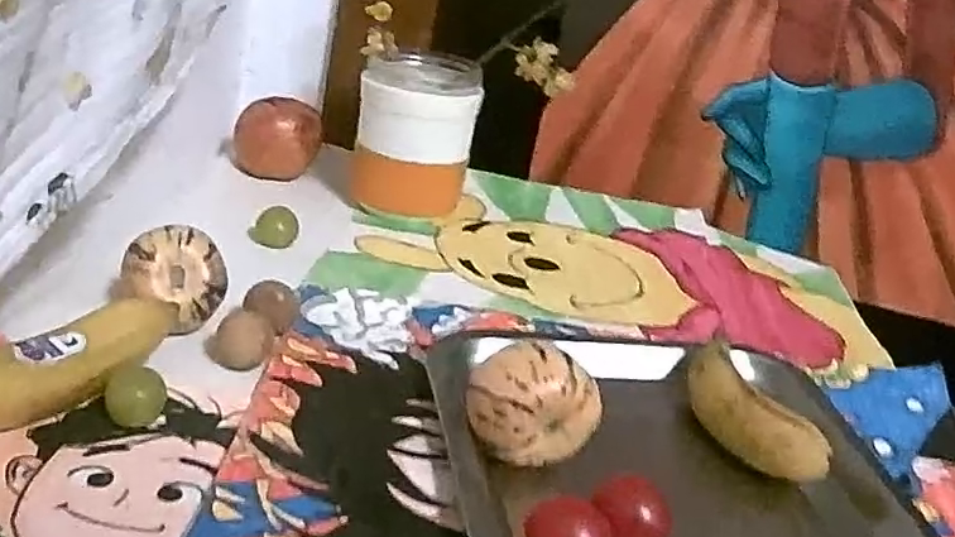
1. In the wrist camera image, does the small banana @ (754, 412) need to be moved right or left to be at the striped round fruit @ (528, 399)?
left
2. Taking the striped round fruit @ (528, 399) as the fixed target, in which direction, right or left, must the apple travel within the frame?
right
3. To get to the larger banana @ (36, 365) in this view, which way must the small banana @ (754, 412) slide, left or right?
left
4. Is the striped round fruit @ (528, 399) narrow enough to fit in the gripper, which opens to 10 centimetres? Return a boolean.
true
5. with the striped round fruit @ (528, 399) as reference, is the apple up or down in the image
up
6. Based on the photo, is the apple too wide to grip with fingers that open to 4.4 centimetres? Return a boolean.
true
